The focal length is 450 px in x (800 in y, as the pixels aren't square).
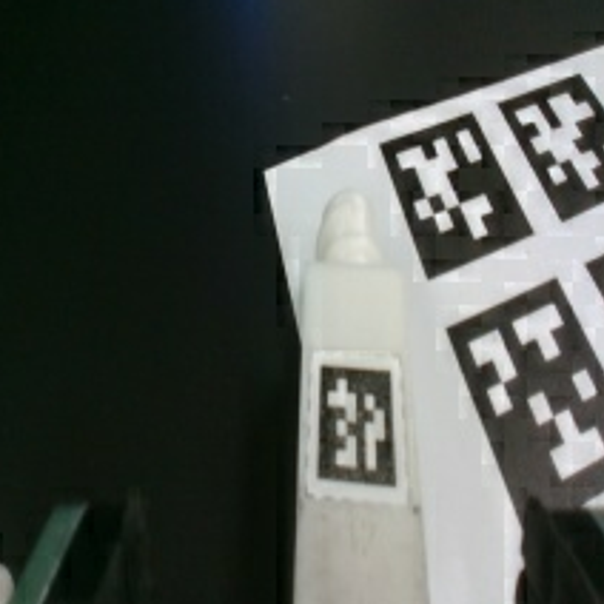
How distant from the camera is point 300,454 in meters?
0.113

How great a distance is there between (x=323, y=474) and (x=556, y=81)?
0.615 ft

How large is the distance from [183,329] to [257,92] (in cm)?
8.8

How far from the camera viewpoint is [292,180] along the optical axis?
0.653 ft

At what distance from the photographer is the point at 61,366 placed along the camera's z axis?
0.163m

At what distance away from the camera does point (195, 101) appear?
8.74 inches

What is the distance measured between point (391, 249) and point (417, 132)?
4.6 cm

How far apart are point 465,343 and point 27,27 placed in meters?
0.247

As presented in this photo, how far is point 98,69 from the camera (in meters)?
0.233

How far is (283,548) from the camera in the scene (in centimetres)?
13.7

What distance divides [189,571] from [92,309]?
0.244 feet

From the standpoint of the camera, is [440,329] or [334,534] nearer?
[334,534]

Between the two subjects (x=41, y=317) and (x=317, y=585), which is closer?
(x=317, y=585)

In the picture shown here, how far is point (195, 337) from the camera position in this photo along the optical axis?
6.59 inches

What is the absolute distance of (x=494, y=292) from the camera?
174mm

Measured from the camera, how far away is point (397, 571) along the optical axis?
10.1cm

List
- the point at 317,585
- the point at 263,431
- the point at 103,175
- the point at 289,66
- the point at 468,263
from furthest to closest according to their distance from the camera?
the point at 289,66, the point at 103,175, the point at 468,263, the point at 263,431, the point at 317,585

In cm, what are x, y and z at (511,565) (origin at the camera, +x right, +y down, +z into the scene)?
(6.2, 4.4, 13.4)

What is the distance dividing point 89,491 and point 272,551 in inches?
2.36

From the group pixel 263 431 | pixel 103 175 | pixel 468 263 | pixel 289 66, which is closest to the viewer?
pixel 263 431

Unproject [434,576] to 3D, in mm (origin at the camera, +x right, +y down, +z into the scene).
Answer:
(39, 46, 133)

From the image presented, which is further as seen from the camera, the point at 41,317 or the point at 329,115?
the point at 329,115

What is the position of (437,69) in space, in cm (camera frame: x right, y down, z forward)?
(6.9, -6.7, 23.0)
